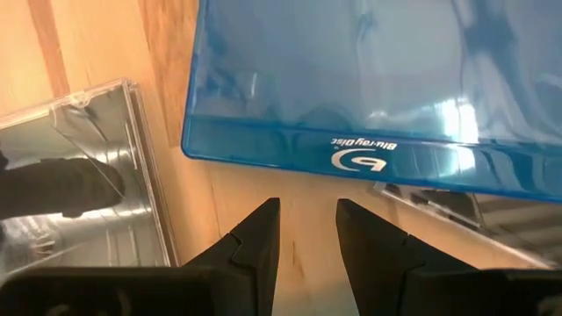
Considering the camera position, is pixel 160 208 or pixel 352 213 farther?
pixel 160 208

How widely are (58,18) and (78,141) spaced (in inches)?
2.42

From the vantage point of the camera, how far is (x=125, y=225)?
0.420ft

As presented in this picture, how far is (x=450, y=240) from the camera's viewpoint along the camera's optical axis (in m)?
0.114

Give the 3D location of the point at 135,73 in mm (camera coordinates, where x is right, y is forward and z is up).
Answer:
(-67, 131, 40)

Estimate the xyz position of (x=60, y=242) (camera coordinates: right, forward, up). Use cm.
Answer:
(-10.3, 13.1, -3.9)

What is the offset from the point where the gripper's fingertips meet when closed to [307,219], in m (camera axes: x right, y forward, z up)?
(0.000, 0.012, -0.007)

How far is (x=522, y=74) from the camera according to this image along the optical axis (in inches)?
4.16

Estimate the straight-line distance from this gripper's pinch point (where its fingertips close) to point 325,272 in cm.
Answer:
3.2

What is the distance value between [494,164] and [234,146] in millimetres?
95

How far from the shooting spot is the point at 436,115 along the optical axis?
0.105 m

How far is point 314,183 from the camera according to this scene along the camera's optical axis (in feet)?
0.396

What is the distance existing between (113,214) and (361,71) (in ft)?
0.404

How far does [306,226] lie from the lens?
4.77 inches

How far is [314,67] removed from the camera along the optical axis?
0.363 ft

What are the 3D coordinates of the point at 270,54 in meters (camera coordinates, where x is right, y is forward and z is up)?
(-0.005, 0.112, 0.041)

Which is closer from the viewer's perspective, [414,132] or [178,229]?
[414,132]

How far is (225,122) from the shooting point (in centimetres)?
11.1

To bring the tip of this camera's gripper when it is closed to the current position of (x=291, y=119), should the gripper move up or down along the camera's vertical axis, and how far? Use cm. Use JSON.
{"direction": "up", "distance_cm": 3.4}

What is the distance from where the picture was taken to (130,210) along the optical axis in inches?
5.03

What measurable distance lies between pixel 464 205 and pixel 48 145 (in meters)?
0.184

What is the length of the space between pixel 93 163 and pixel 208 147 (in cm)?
6.1

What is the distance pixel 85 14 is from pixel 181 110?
0.221 feet

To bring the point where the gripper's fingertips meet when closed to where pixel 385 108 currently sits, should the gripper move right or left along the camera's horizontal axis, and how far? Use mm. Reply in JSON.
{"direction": "right", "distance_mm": 28}
